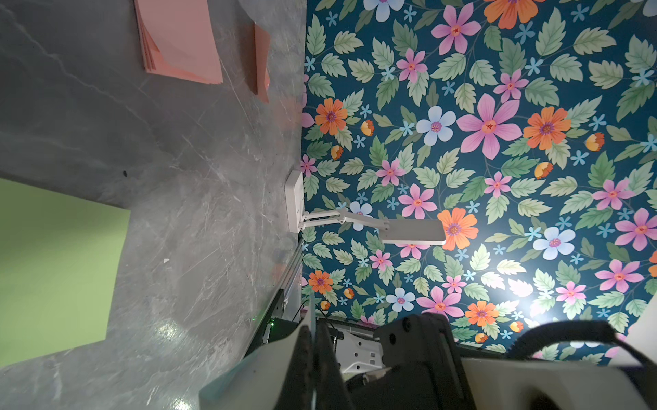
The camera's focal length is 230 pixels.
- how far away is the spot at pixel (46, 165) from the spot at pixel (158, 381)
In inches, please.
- 8 inches
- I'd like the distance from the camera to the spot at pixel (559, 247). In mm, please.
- I'd estimate 612 millimetres.
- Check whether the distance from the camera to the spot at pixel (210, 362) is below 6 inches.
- No
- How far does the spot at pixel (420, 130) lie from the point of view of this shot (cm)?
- Its depth is about 59 centimetres.
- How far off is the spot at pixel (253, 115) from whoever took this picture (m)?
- 0.32 metres from the camera.
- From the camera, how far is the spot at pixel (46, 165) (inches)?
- Its depth is about 5 inches.
